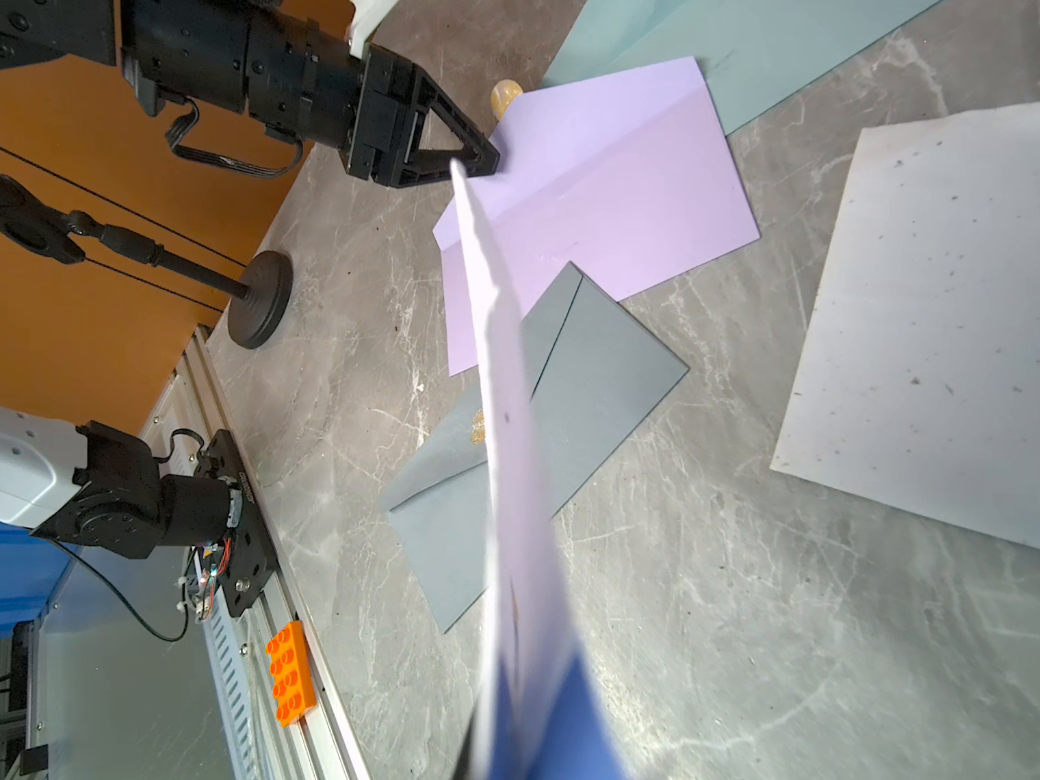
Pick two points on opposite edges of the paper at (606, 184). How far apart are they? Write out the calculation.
Actual span ≈ 14.6 cm
Edge pixels: (569, 84), (645, 288)
Span in the image = √((645 − 569)² + (288 − 84)²) = 218 px
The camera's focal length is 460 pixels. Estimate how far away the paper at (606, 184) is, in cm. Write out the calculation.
Depth = focal length × actual span ÷ span in the image = 460 × 14.6 ÷ 218 = 30.8 cm
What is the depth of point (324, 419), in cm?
43.4
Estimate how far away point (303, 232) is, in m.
0.551
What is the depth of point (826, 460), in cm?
20.7
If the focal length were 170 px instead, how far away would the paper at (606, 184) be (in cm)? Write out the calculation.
Depth = focal length × actual span ÷ span in the image = 170 × 14.6 ÷ 218 = 11.4 cm
